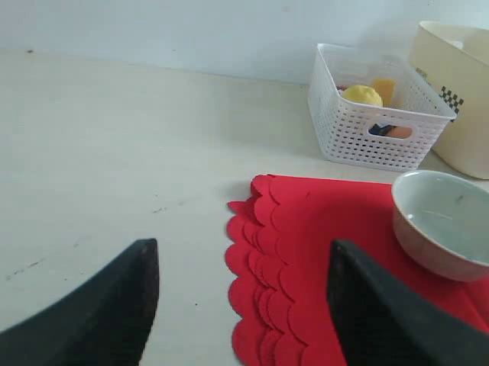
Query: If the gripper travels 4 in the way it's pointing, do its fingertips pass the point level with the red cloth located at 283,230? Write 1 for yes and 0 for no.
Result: 0
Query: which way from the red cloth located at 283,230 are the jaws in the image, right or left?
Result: Left.
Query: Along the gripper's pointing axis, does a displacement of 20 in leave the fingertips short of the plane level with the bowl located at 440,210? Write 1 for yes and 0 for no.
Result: 0
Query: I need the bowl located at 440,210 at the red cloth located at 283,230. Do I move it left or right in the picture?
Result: Left.
